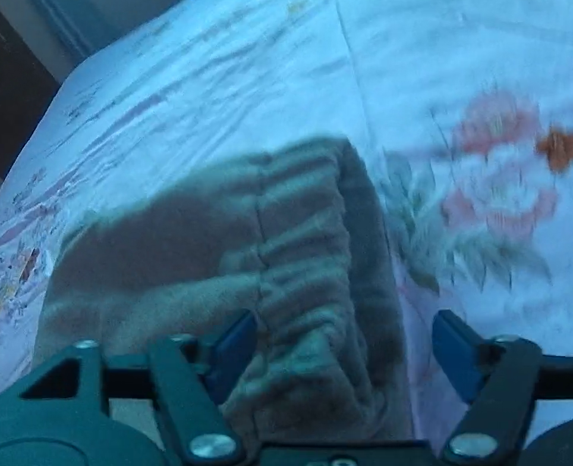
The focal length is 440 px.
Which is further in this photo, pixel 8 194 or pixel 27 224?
pixel 8 194

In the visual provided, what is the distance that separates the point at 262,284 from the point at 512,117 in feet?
0.612

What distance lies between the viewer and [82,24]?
1524mm

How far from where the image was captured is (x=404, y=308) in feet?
0.687

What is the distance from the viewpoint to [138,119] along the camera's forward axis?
60.4 cm

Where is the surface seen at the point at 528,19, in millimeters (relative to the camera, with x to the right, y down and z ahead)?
(193, -176, 291)

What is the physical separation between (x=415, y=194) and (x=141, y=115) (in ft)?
1.610

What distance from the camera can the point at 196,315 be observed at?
18.4 centimetres

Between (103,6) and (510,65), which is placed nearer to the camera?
(510,65)

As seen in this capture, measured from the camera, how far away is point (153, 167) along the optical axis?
47.5cm

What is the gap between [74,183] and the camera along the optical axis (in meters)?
0.624

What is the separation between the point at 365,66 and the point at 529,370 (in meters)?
0.342

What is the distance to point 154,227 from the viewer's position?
0.229 meters

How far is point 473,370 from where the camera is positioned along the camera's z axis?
0.090 m

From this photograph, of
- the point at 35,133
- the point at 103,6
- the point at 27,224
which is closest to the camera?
the point at 27,224

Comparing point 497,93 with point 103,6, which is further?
point 103,6

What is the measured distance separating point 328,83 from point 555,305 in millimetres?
285

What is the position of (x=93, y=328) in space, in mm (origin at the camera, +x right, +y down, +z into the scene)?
(-116, 56, 242)

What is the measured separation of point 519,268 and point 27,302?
21.13 inches

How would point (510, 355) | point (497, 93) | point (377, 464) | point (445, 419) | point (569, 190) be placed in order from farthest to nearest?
point (497, 93) → point (569, 190) → point (445, 419) → point (510, 355) → point (377, 464)

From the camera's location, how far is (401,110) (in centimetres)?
30.3

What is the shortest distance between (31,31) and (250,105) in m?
1.832

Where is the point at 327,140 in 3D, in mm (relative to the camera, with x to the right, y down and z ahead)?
(17, -41, 191)
